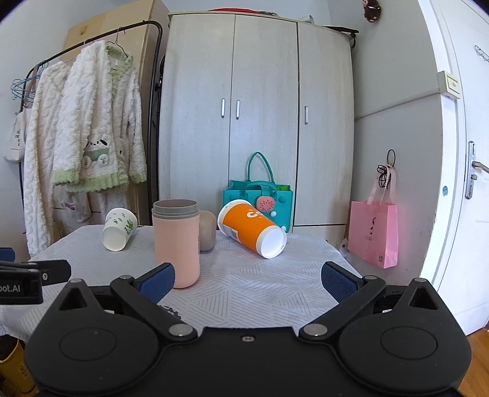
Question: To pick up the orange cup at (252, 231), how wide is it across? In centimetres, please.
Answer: It measures about 7 centimetres.

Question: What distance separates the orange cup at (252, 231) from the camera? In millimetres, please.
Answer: 404 millimetres.

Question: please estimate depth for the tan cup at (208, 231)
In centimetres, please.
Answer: I'd estimate 39 centimetres.

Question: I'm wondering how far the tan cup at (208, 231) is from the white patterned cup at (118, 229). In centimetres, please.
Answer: That's roughly 17 centimetres.

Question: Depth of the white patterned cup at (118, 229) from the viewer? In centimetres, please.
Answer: I'd say 37 centimetres.

